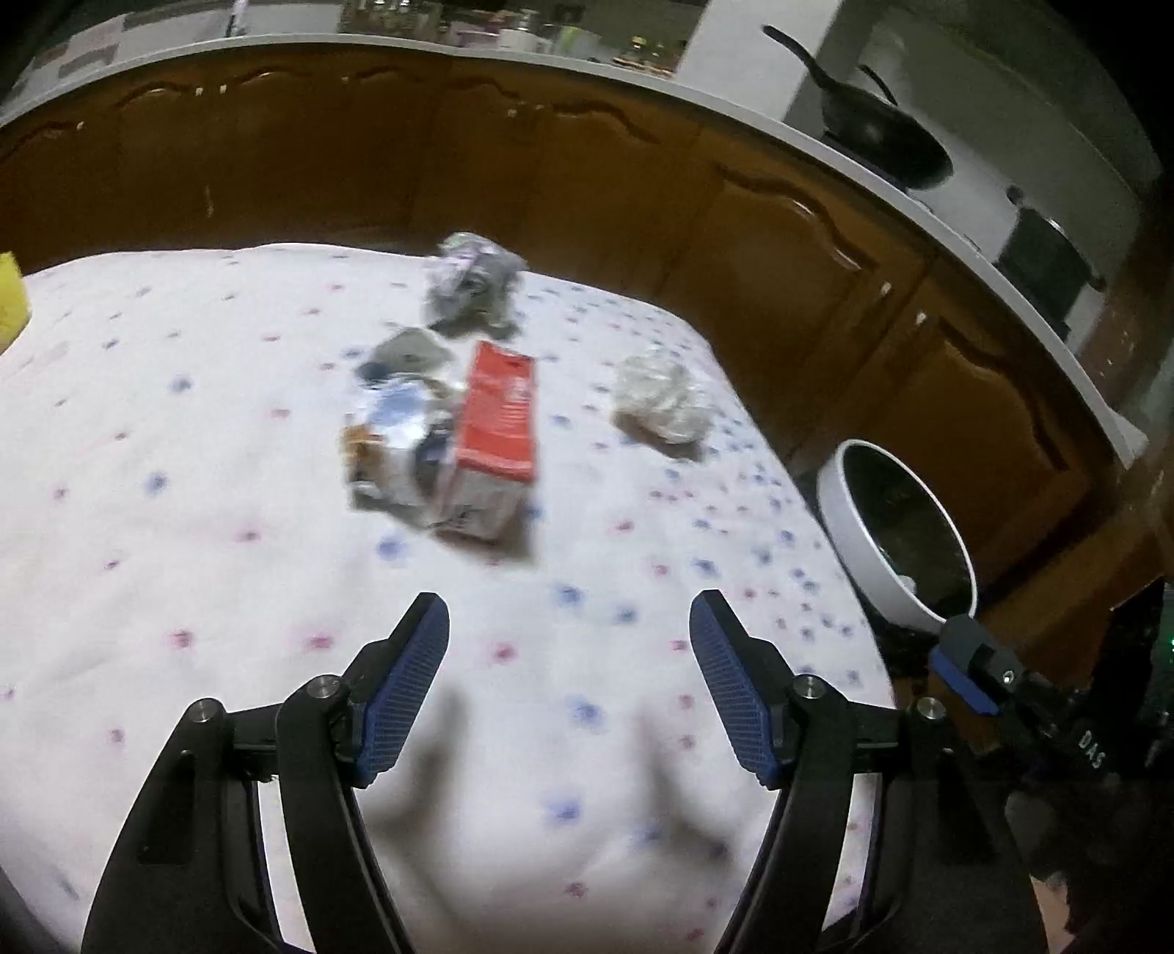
**Question:** width of the white paper wad?
(A) 0.045 m (B) 0.079 m (C) 0.136 m (D) 0.236 m
**Answer:** A

**Question:** Distance between the crumpled wrapper seen at (392, 434) and the white paper wad seen at (664, 396) please
(A) 0.263 m (B) 0.102 m (C) 0.164 m
**Answer:** C

**Question:** From the camera, how far is the white-rimmed trash bin?
(A) 0.404 m (B) 0.199 m
**Answer:** A

**Question:** Which of the crumpled wrapper and the crumpled foil ball is at the greater distance from the camera?
(A) the crumpled wrapper (B) the crumpled foil ball
**Answer:** B

**Question:** Depth of the dotted white tablecloth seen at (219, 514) from the viewer?
(A) 0.157 m (B) 0.332 m (C) 0.108 m (D) 0.228 m
**Answer:** A

